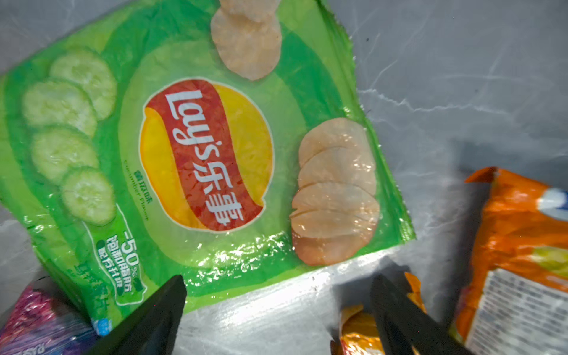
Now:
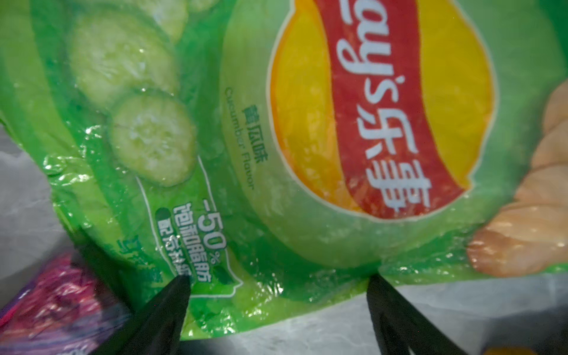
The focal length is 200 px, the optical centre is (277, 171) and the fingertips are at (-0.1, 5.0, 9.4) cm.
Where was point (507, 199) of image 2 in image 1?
[289, 210]
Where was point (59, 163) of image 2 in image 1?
[33, 219]
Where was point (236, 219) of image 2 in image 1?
[142, 243]
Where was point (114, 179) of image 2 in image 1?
[69, 225]
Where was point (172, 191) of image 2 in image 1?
[105, 228]
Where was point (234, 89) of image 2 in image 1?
[128, 161]
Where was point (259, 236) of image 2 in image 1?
[154, 253]
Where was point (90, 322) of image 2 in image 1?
[48, 326]
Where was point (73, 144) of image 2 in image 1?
[40, 206]
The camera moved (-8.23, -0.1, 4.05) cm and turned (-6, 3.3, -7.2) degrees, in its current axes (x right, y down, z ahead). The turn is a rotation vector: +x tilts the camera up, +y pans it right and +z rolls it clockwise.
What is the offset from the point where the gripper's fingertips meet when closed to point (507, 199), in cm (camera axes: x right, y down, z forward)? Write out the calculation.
In image 1: (289, 210)
Lens distortion: small
Corrected for the turn = (289, 210) rotated by (6, -3.3, 7.2) degrees = (274, 189)
Disparity in x = 274 - 507 = -233 px
Pixels from centre = 274 - 277 = -3 px
Depth = (focal length * move right - pixels from centre * move ahead) / disparity = (200 * (-8.23) - (-3) * 4.05) / (-233) = (-1646 - (-12.15)) / (-233) = -1633.85 / (-233) = 7.0 cm
Right of the camera = (x - centre x) * depth / focal length = (507 - 277) * 7.0 / 200 = 8.1 cm
Down from the camera = (y - centre y) * depth / focal length = (199 - 171) * 7.0 / 200 = 1.0 cm
Offset = (right, down, depth) - fingertips = (8.1, 1.0, 7.0) - (-0.1, 5.0, 9.4) = (8.2, -4.0, -2.4) cm
Between the fingers? no
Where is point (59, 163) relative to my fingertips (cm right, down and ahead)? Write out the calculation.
In image 1: (33, 219)
Lens distortion: small
Corrected for the turn = (33, 219) rotated by (6, -3.3, 7.2) degrees = (2, 167)
Disparity in x = 2 - 59 = -57 px
Pixels from centre = 2 - 277 = -275 px
Depth = (focal length * move right - pixels from centre * move ahead) / disparity = (200 * (-8.23) - (-275) * 4.05) / (-57) = (-1646 - (-1113.75)) / (-57) = -532.25 / (-57) = 9.3 cm
Right of the camera = (x - centre x) * depth / focal length = (59 - 277) * 9.3 / 200 = -10.1 cm
Down from the camera = (y - centre y) * depth / focal length = (163 - 171) * 9.3 / 200 = -0.4 cm
Offset = (right, down, depth) - fingertips = (-10.1, -0.4, 9.3) - (-0.1, 5.0, 9.4) = (-10.0, -5.4, -0.1) cm
Between the fingers? no
